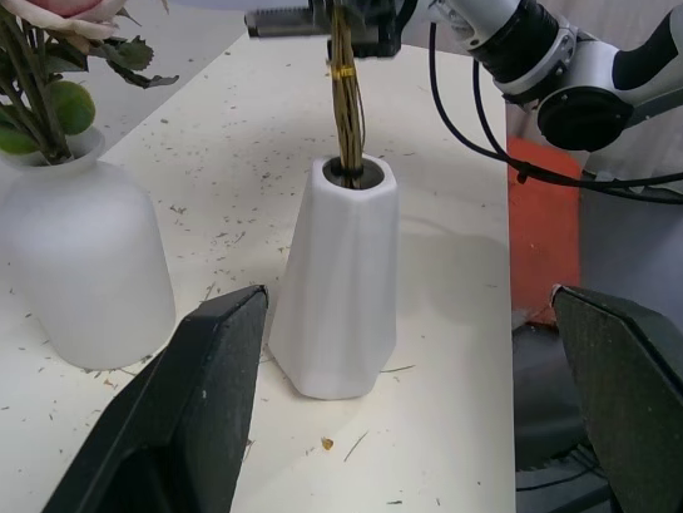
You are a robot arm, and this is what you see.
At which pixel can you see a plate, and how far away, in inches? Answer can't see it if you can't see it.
can't see it
From the camera, how far is the point at x=41, y=279, in inches? Just the number.
9.6
Say the depth of the point at x=666, y=344. [inches] Just the number.
2.8
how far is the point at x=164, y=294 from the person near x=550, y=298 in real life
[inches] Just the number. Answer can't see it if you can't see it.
can't see it
